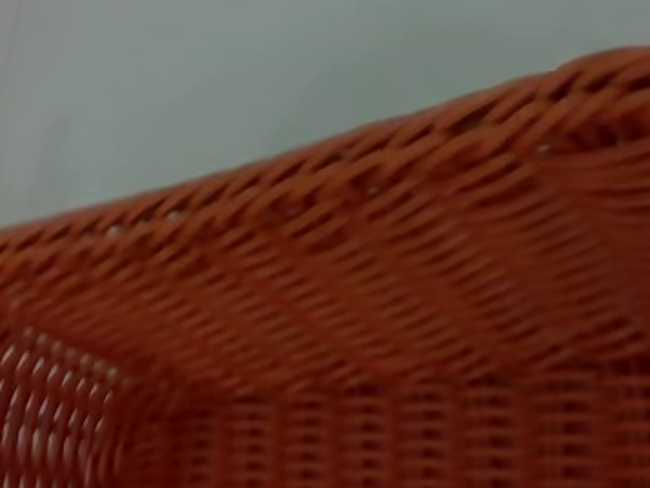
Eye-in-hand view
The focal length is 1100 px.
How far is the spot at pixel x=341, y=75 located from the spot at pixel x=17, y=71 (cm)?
19.8 cm
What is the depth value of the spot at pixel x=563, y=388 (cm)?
30.5 cm
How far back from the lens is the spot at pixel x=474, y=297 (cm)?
29.0 cm
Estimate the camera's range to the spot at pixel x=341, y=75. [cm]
38.6 cm
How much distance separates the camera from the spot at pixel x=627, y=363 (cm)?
29.6 cm
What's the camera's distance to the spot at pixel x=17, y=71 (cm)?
51.9 cm
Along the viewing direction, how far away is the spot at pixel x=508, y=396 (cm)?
31.5 cm
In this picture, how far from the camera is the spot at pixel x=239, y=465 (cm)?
37.4 cm
